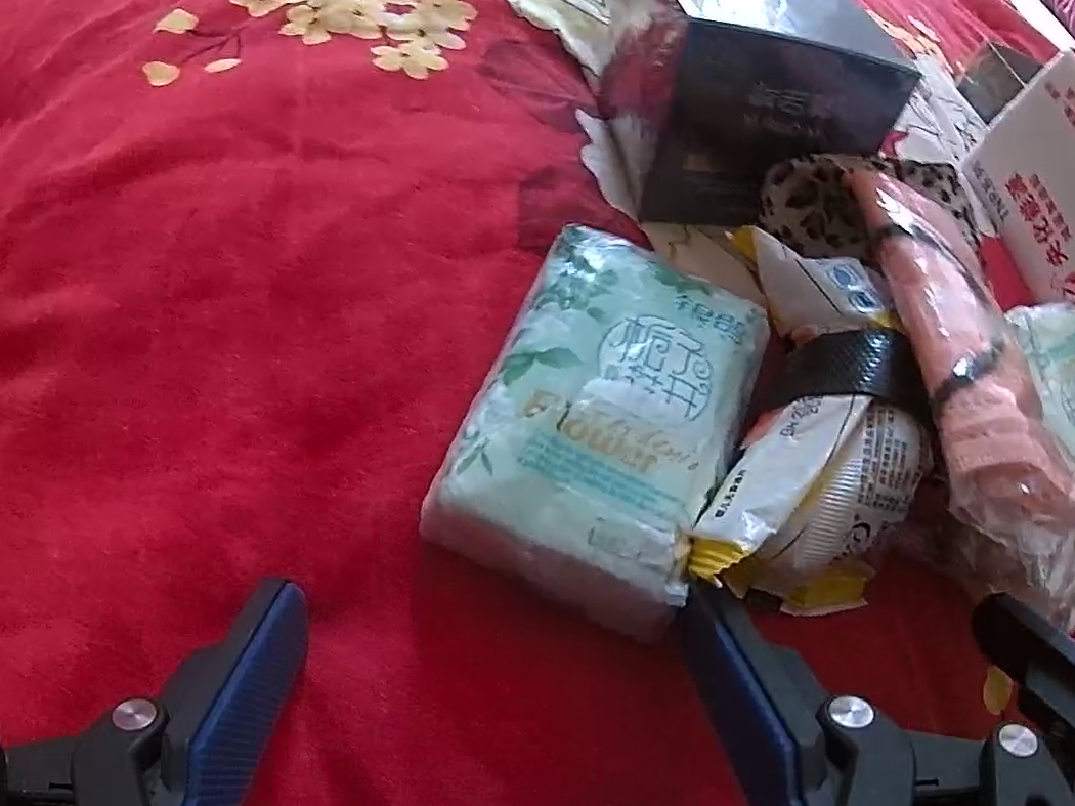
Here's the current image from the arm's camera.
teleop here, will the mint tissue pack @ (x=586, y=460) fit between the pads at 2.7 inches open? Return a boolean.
true

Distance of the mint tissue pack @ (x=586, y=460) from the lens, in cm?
11.1 centimetres, roughly.

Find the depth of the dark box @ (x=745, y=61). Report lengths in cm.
About 13.1 centimetres from the camera.

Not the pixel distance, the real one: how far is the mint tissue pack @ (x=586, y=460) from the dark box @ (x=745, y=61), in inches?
Around 4.3 inches.

